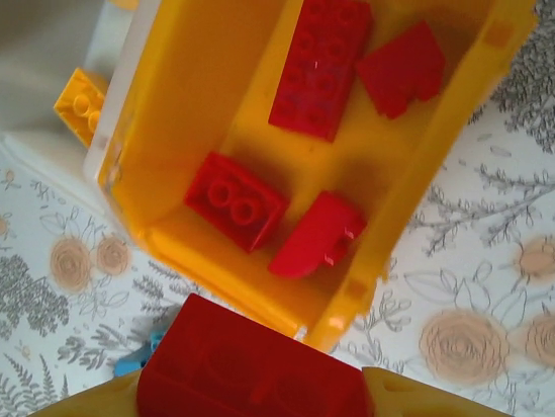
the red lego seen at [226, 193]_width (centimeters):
3
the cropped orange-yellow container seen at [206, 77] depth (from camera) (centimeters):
19
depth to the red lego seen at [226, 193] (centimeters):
21
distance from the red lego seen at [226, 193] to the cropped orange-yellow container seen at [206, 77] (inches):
2
